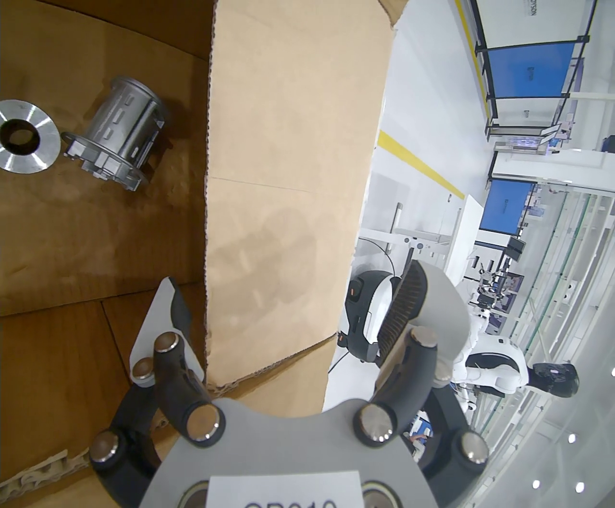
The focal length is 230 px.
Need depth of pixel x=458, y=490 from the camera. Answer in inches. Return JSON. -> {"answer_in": 2.3}
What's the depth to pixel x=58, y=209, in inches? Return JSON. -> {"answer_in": 6.9}
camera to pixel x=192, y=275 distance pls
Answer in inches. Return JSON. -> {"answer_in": 10.7}
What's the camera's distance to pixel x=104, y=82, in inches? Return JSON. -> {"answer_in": 6.6}
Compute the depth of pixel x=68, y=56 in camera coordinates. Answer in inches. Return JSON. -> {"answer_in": 5.8}
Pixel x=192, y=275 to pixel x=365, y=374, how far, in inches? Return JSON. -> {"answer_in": 94.7}
